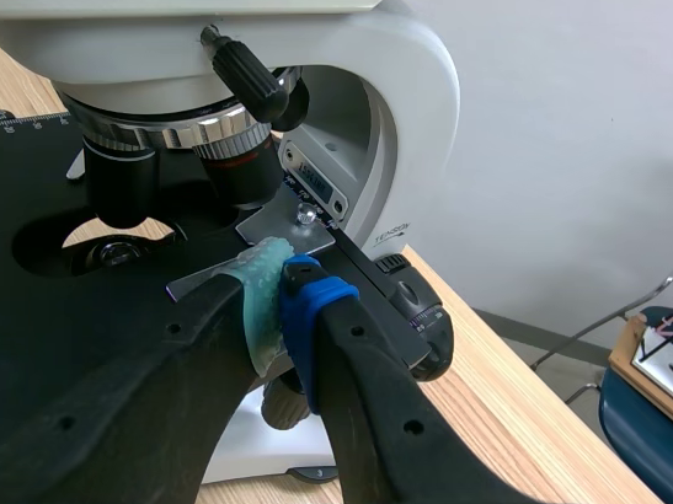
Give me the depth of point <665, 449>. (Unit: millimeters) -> Roughly 885 mm from the viewpoint.
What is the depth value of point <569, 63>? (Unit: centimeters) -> About 104.2 cm.
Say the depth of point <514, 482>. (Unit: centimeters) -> Point <514, 482> sits about 37.0 cm away.
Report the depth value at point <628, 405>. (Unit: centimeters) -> Maybe 93.3 cm.
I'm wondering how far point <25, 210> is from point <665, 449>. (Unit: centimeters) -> Estimated: 108.7 cm.
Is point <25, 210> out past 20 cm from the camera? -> No.
